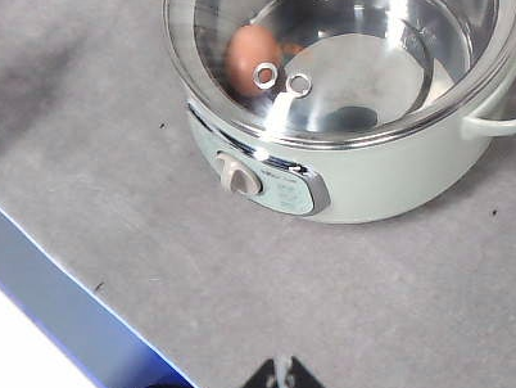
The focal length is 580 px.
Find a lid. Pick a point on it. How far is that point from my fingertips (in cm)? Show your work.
Where the fingertips would meet: at (281, 373), depth ≈ 13.4 cm
Lid: at (307, 61), depth ≈ 49.7 cm
Ahead = object depth - fingertip depth = 49.7 - 13.4 = 36.3 cm
Right of the fingertips ≈ 2.2 cm
Down from the fingertips ≈ -19.8 cm
Distance = sqrt(ahead^2 + right^2 + down^2) = sqrt(36.3^2 + 2.2^2 + (-19.8)^2) = 41.4 cm
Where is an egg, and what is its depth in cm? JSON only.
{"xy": [253, 45], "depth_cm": 43.6}
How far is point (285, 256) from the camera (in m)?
0.474
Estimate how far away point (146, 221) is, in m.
0.504
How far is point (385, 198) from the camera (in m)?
0.406
